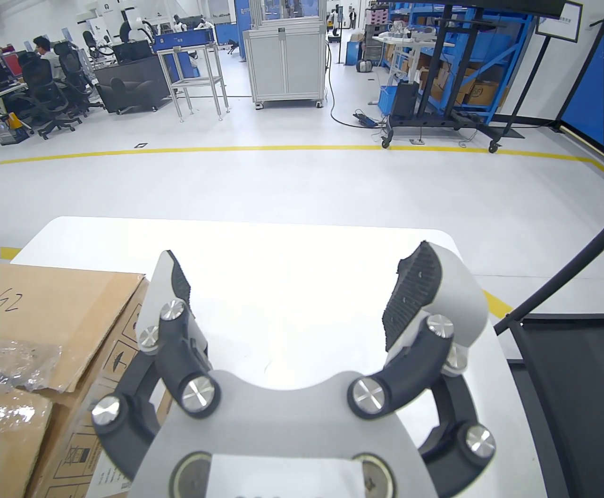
[INFO] pixel (510,185) vs pixel (418,111) farther: pixel (418,111)
[INFO] extra depth of pixel (370,71) over pixel (481,269): 343cm
[INFO] lens-to-pixel (381,196) distance: 156cm
[INFO] estimated depth of pixel (222,228): 52cm
[INFO] range to pixel (222,206): 161cm
